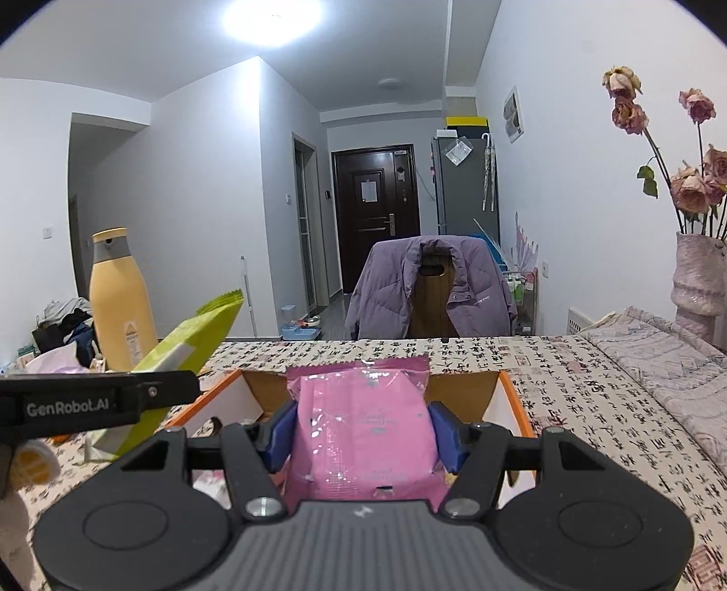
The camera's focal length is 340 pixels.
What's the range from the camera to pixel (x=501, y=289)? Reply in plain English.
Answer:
Looking through the camera, pixel (x=501, y=289) is about 1.13 meters away.
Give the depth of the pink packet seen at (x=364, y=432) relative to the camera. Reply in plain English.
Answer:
Seen from the camera, the pink packet seen at (x=364, y=432) lies at a depth of 0.12 meters.
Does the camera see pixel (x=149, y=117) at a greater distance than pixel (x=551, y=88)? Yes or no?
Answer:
yes
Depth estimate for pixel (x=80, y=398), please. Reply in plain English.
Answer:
The range from the camera to pixel (x=80, y=398) is 0.08 meters.
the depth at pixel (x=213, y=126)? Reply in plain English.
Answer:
Relative to the camera, pixel (x=213, y=126) sits at a depth of 2.41 meters.
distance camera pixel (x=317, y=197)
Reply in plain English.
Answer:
From the viewpoint of this photo, pixel (x=317, y=197) is 3.94 meters away.
